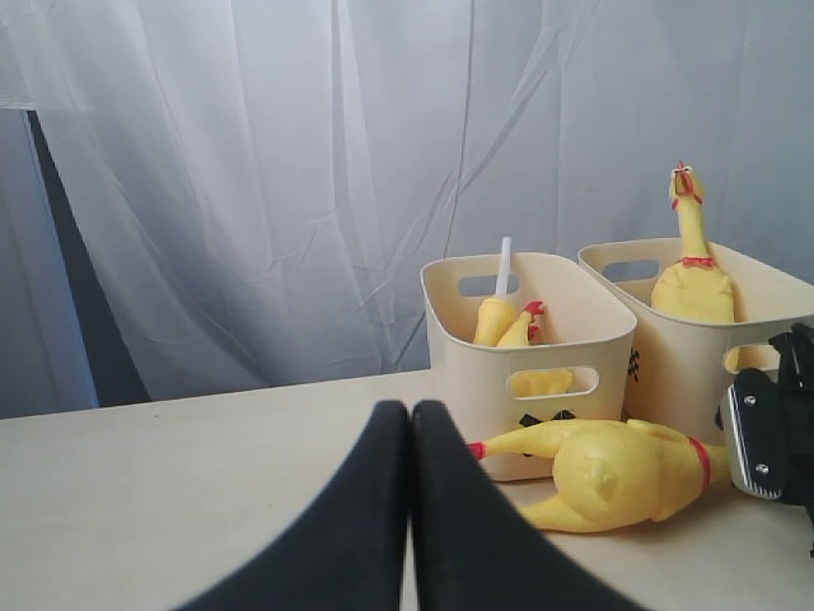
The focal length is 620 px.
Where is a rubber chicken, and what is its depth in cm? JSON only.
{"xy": [623, 474], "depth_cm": 47.9}
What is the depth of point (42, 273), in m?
0.967
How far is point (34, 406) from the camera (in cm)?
105.1
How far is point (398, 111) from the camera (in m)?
0.807
